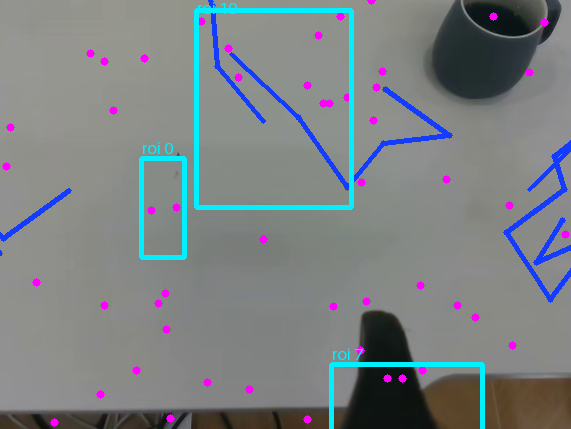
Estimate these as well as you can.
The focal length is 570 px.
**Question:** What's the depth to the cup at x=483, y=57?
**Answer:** about 53.3 cm

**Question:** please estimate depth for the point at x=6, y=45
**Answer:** about 61.8 cm

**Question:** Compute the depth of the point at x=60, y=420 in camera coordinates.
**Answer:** about 162.3 cm

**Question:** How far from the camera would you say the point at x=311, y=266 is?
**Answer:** about 51.3 cm

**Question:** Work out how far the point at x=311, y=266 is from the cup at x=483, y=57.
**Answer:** about 25.1 cm

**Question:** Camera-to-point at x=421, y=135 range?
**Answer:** about 57.7 cm

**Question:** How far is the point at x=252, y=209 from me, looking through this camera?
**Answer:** about 53.8 cm

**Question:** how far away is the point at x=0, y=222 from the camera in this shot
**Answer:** about 52.8 cm

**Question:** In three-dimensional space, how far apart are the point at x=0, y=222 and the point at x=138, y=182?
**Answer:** about 12.7 cm

